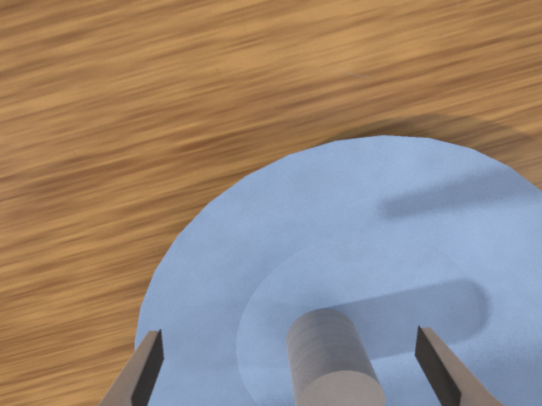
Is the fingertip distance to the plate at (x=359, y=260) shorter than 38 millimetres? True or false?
false
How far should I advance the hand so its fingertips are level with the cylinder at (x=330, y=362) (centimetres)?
Close to 3.3 centimetres.
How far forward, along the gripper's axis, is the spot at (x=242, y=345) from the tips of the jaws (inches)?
Approx. 3.0 inches.
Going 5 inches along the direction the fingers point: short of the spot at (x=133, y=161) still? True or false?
false
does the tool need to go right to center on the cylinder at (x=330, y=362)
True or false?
true
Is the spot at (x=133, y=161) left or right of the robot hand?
Left.
